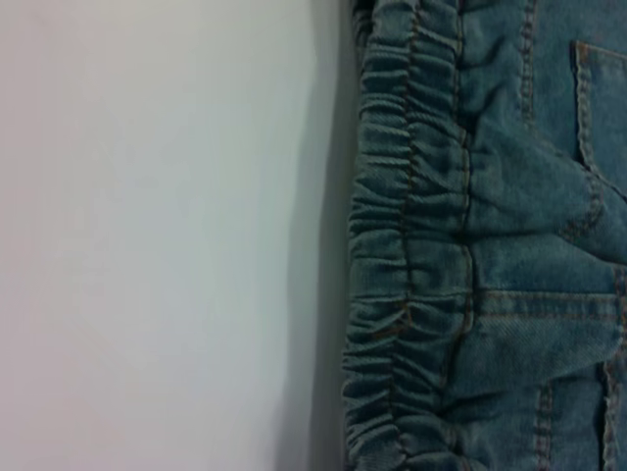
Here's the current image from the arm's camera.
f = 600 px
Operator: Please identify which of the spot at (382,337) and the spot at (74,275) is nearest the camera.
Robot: spot at (74,275)
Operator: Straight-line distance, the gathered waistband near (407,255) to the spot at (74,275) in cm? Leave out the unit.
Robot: 10.8
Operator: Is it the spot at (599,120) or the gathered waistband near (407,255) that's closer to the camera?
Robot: gathered waistband near (407,255)
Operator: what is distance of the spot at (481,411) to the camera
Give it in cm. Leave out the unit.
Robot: 21.6
